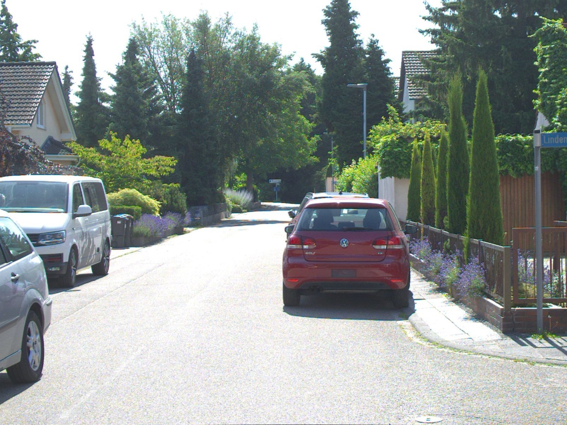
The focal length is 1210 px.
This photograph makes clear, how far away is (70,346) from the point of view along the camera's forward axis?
12.6 m

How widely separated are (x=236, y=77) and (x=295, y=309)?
160 feet

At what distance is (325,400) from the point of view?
9.10 metres

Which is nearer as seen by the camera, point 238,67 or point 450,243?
point 450,243

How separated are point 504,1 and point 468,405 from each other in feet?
156

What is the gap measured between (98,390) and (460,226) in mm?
9335

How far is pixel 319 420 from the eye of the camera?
27.3ft

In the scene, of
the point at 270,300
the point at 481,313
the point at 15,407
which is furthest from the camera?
the point at 270,300

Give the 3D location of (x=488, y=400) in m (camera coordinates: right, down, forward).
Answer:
(1.55, 1.41, 9.14)

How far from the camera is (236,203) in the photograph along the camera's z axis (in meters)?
75.9

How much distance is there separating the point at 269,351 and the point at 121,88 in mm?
48974

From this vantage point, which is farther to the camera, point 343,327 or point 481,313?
point 481,313

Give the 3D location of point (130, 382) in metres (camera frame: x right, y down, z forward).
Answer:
(-1.26, 1.39, 10.04)

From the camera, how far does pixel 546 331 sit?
13.0 m

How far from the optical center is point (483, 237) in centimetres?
1594

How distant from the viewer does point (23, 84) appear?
45.6 meters

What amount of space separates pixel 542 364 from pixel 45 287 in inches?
182

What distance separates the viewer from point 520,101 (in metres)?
52.1

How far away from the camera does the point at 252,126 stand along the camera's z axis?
67.6 metres

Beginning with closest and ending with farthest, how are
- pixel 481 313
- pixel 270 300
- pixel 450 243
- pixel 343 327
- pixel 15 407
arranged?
pixel 15 407 < pixel 343 327 < pixel 481 313 < pixel 270 300 < pixel 450 243

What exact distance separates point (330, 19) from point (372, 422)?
6106 centimetres

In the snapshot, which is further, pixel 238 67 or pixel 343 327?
pixel 238 67

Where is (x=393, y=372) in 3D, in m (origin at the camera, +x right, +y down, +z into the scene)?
(0.98, 1.40, 10.75)
